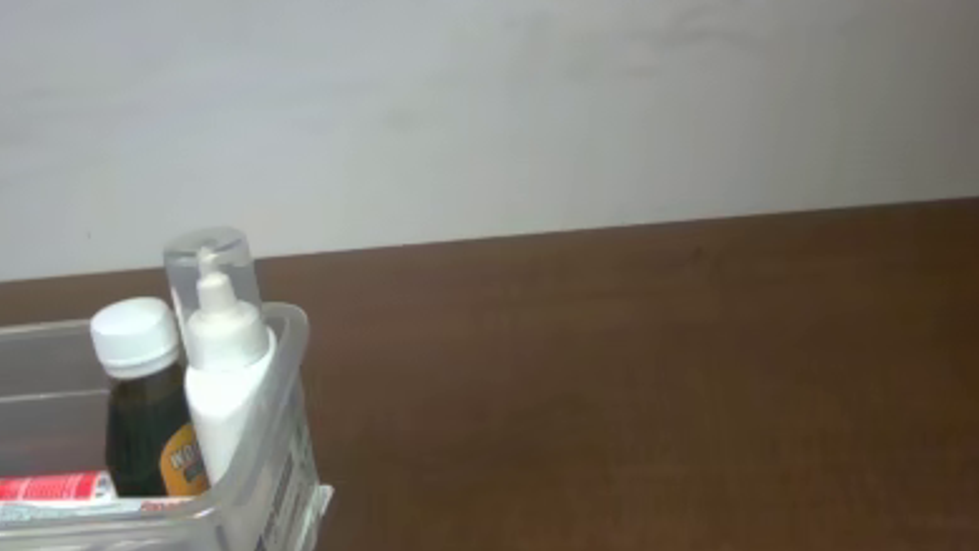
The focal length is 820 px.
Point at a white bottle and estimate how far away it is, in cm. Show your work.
Location: (227, 333)
Opposite edges: (190, 366), (268, 366)
Size in pixels = 268 − 190 = 78 px
Real size ≈ 2.8 cm
Distance from the camera = focal length × real size ÷ size in pixels = 820 × 2.8 ÷ 78 = 29.4 cm
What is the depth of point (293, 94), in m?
0.584
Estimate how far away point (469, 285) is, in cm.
55.8
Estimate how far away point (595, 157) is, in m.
0.593
